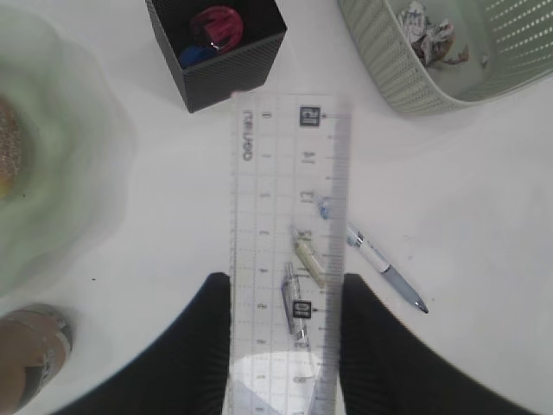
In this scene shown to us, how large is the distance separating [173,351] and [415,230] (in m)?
0.343

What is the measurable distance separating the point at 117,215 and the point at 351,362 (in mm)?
295

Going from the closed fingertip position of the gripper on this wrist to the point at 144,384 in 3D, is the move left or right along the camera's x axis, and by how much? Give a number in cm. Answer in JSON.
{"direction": "left", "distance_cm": 2.4}

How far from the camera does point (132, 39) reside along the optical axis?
35.8 centimetres

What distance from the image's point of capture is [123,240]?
348mm

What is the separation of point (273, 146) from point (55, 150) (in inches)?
11.49

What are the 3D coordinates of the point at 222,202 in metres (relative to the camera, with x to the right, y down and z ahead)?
(-0.047, 0.008, 0.363)

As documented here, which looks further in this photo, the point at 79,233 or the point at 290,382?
the point at 79,233

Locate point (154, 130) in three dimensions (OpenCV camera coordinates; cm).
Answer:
(-10.3, -5.3, 35.7)

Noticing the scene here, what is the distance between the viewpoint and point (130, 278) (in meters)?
0.347

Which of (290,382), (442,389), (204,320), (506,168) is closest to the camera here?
(442,389)

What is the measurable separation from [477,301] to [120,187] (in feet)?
1.096

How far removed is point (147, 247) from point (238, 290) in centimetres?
26.0

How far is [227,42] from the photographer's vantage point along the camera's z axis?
34.7cm

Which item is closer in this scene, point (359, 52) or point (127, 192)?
point (127, 192)

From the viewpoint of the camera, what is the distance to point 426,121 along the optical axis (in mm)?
399

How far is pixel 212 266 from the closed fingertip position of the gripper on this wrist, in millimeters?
246

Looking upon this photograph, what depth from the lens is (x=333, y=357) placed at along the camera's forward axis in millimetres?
108

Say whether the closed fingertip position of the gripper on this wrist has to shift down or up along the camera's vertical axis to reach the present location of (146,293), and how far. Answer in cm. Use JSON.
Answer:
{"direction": "down", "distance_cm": 5.0}

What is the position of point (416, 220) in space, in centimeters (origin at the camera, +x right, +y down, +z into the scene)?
(12.8, 2.4, 39.2)

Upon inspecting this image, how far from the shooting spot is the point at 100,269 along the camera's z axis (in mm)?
343

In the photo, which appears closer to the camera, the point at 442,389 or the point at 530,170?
the point at 442,389

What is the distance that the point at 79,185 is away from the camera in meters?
0.345

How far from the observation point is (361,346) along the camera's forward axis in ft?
0.283

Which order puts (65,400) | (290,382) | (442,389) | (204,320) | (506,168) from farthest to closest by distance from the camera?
(506,168)
(65,400)
(290,382)
(204,320)
(442,389)

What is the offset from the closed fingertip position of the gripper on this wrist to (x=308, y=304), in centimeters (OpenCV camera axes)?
(0.6, -0.3, -1.2)

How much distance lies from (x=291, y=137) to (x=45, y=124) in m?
0.302
